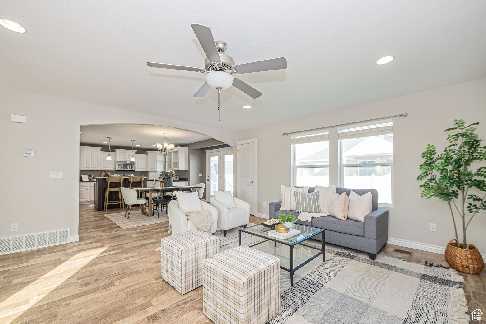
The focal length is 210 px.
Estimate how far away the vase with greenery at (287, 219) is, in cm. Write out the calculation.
Opposite edges: (279, 213), (294, 223)
Actual size ≈ 22.7 cm
Size in the image = √((294 - 279)² + (223 - 213)²) = 18 px
Depth = focal length × actual size / size in the image = 210 × 22.7 / 18 = 264.8 cm
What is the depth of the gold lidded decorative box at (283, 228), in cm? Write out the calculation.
Opposite edges: (274, 227), (289, 229)
Actual size ≈ 19.1 cm
Size in the image = √((289 - 274)² + (229 - 227)²) = 15 px
Depth = focal length × actual size / size in the image = 210 × 19.1 / 15 = 267.4 cm
